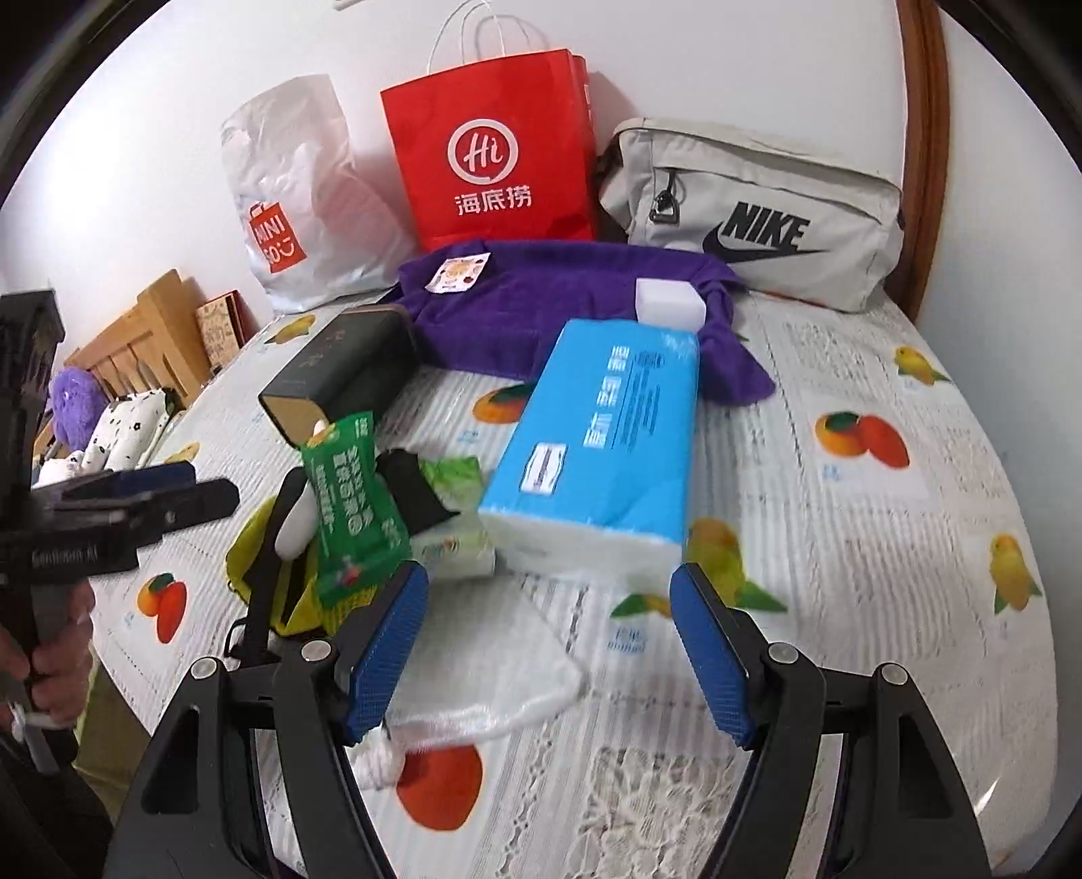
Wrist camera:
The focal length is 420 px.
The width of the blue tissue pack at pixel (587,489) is 3.3 inches.
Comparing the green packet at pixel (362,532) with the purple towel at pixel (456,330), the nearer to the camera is the green packet.
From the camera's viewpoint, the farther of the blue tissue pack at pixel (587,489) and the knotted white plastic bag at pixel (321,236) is the knotted white plastic bag.
